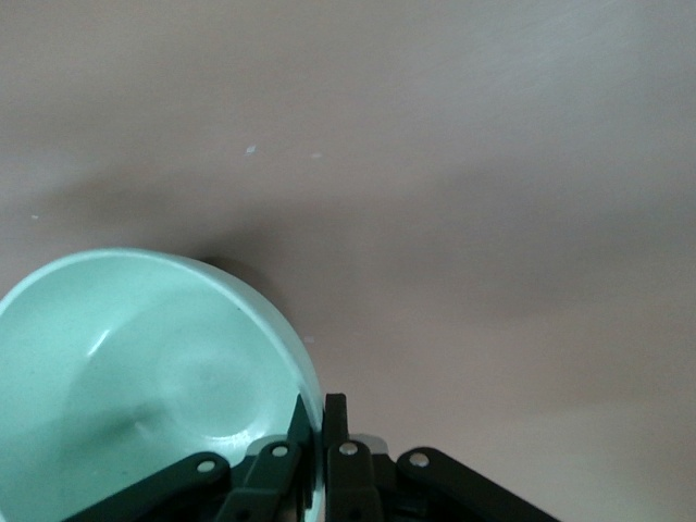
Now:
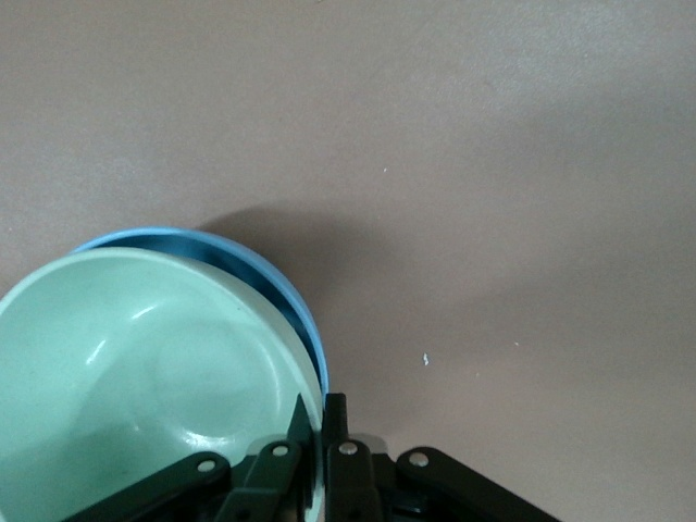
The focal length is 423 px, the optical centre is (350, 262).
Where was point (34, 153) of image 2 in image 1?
[101, 218]
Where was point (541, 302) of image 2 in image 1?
[362, 308]
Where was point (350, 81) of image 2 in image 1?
[259, 191]
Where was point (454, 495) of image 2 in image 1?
on the gripper
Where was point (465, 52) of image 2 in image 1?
[316, 180]
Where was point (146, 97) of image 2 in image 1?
[157, 194]
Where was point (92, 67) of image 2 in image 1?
[131, 178]
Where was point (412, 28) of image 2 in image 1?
[289, 167]
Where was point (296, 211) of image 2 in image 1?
[234, 255]
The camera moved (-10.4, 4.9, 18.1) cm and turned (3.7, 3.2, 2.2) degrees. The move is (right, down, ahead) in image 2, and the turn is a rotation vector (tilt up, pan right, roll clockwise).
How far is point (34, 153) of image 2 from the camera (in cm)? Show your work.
Same point in image 1: (101, 218)
Lens distortion: small
With the camera's turn undone = (101, 218) rotated by (-3.7, -3.2, -2.2) degrees = (68, 255)
Disparity in y = 255 - 153 = 102 px
Pixels from centre = 255 - 262 = -7 px
Depth = (focal length * move down - pixels from centre * move ahead) / disparity = (423 * 4.9 - (-7) * 18.1) / 102 = (2072.7 - (-126.7)) / 102 = 2199.4 / 102 = 21.6 cm
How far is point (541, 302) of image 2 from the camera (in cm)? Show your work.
Same point in image 1: (362, 308)
Lens distortion: small
With the camera's turn undone = (362, 308) rotated by (-3.7, -3.2, -2.2) degrees = (341, 336)
Disparity in x = 341 - 541 = -200 px
Pixels from centre = 341 - 350 = -9 px
Depth = (focal length * move right - pixels from centre * move ahead) / disparity = (423 * (-10.4) - (-9) * 18.1) / (-200) = (-4399.2 - (-162.9)) / (-200) = -4236.3 / (-200) = 21.2 cm
